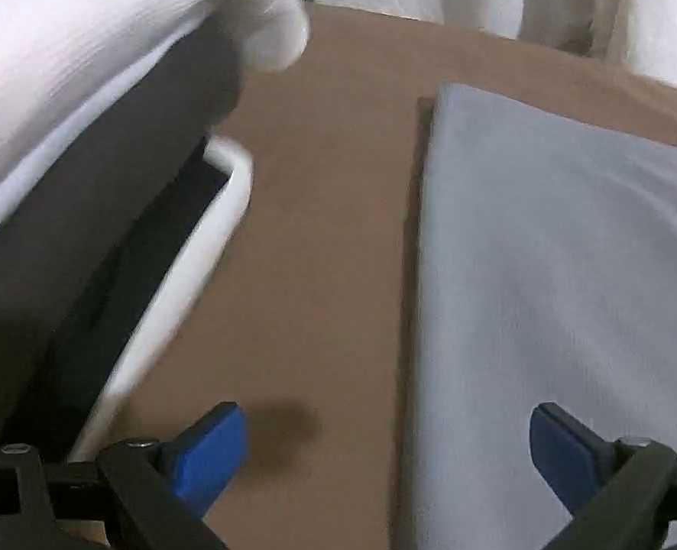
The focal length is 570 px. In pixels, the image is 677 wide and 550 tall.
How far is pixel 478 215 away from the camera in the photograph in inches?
11.96

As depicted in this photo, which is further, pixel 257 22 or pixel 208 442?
pixel 257 22

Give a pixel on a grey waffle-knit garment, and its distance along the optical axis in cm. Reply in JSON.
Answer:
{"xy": [641, 296], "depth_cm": 26.1}

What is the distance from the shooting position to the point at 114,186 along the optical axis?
0.575 feet

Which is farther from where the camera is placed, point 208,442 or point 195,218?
point 195,218

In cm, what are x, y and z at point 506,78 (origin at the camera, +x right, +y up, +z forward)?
(13.2, 15.8, 42.5)

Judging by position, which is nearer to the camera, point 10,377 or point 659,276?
point 10,377

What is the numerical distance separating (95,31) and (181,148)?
0.212 feet

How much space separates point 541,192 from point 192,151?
0.645 feet

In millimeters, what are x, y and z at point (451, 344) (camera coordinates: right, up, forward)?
(49, -30, 246)

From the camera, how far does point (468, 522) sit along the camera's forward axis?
7.50 inches

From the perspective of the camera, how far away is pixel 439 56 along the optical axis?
1.487 ft

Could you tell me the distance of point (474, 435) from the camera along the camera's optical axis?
21.5 cm

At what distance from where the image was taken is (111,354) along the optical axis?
8.07 inches

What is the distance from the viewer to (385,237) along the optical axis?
296 millimetres

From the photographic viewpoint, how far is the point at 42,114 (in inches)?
5.62

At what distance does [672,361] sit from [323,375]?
0.16 meters

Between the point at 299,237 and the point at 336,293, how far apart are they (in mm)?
43
